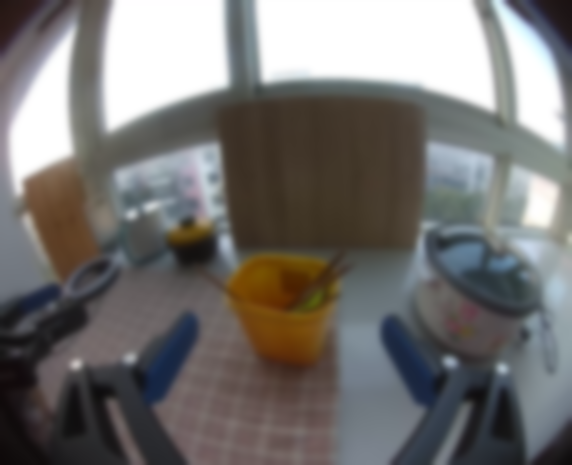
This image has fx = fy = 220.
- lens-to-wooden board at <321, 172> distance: 53.2 cm
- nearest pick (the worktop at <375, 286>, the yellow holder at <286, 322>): the yellow holder
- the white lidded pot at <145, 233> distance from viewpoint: 58.9 cm
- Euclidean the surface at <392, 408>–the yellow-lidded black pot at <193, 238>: 58.6 cm
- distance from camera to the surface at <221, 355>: 34.3 cm
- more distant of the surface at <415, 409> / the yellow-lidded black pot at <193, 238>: the yellow-lidded black pot at <193, 238>
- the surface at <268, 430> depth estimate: 22.8 cm
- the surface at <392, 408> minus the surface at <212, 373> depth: -7.9 cm
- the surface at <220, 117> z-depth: 49.6 cm
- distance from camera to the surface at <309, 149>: 50.9 cm
